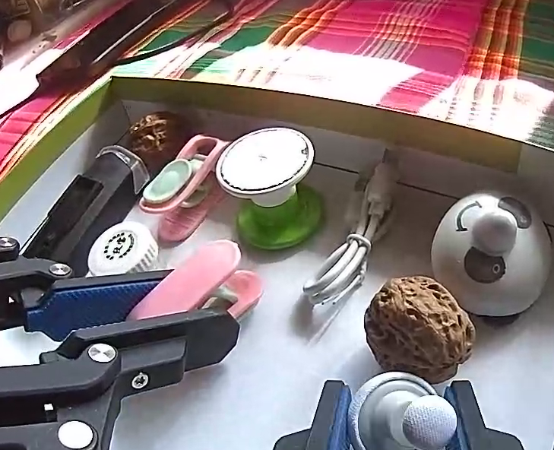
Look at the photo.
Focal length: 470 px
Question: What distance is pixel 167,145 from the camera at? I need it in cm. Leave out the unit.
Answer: 20.8

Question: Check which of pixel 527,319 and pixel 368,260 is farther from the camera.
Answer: pixel 368,260

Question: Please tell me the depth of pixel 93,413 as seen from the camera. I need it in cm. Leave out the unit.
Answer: 9.2

